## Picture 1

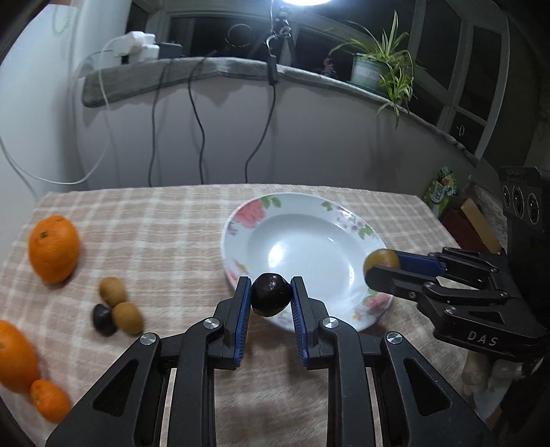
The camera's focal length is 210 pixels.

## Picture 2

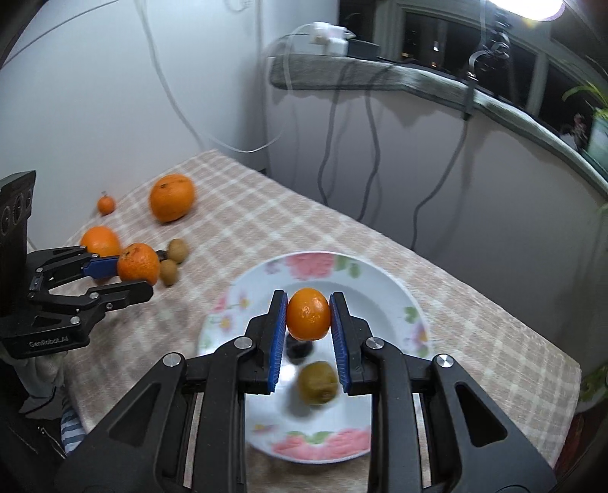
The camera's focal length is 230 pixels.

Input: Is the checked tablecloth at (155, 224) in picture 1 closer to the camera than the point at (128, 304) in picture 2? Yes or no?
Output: no
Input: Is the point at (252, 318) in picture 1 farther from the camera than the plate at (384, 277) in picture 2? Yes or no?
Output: no
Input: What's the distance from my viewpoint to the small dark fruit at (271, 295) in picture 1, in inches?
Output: roughly 4.0 inches
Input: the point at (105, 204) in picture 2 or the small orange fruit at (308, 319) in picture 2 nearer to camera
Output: the small orange fruit at (308, 319) in picture 2
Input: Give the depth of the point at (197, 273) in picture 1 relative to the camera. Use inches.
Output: roughly 7.5 inches
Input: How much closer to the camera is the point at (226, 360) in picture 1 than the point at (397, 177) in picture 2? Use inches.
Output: 13.3 inches
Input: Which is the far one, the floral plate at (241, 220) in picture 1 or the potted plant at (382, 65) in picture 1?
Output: the potted plant
